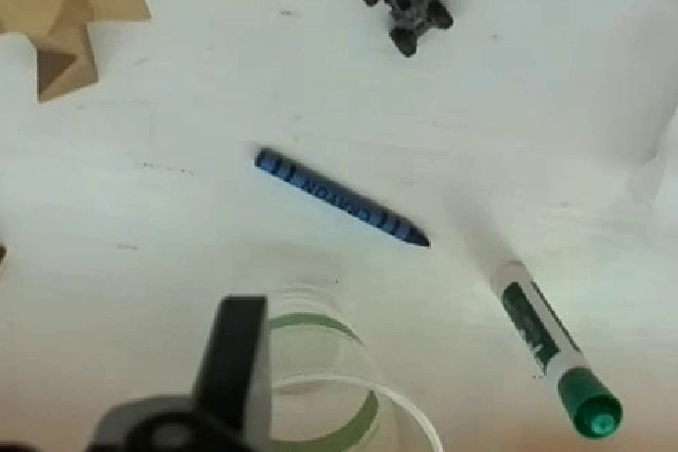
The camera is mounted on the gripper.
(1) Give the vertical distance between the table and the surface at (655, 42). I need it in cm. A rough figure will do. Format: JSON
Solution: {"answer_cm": 0}
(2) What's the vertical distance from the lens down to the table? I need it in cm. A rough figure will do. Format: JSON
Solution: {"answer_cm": 40}
